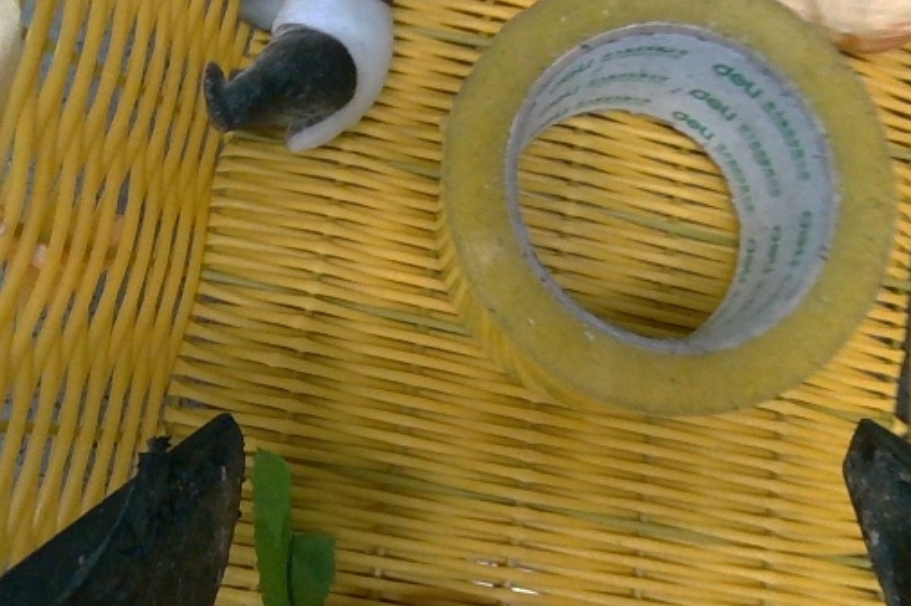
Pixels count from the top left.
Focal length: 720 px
Prompt: If someone said the camera shows the tape on the gripper's left, would you disagree or agree?
Response: disagree

Prompt: From the camera's view, which way should the gripper move to reach the tape: left or right?
Response: right

Prompt: If this photo were cut into a left photo and a right photo, which one, right or left, would the basket at 166,275 mostly be missing from?
Response: right

